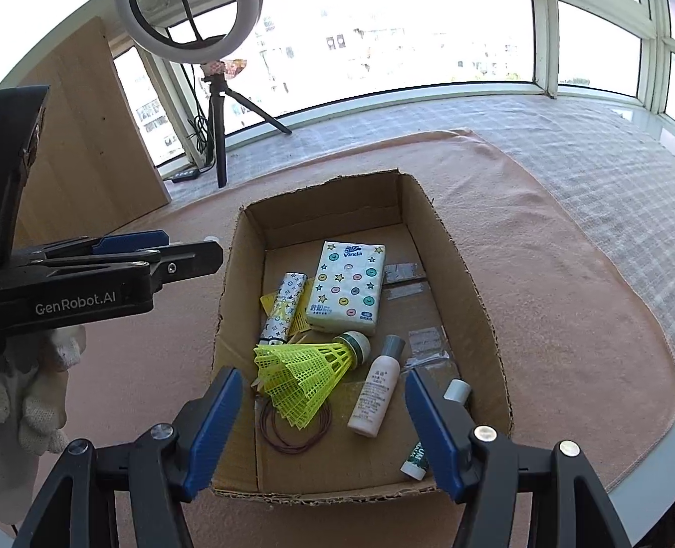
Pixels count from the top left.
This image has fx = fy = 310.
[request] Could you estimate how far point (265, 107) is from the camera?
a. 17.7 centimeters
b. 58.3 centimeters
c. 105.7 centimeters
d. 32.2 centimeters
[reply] b
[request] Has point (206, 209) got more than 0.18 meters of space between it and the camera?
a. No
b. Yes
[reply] b
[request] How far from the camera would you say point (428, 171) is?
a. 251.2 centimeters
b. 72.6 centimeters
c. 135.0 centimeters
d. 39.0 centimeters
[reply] d
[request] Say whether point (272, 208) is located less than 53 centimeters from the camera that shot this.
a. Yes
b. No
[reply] a
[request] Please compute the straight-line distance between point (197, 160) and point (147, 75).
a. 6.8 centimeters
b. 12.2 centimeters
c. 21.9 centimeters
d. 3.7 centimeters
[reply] c
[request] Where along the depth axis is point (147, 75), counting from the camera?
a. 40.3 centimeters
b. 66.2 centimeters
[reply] a
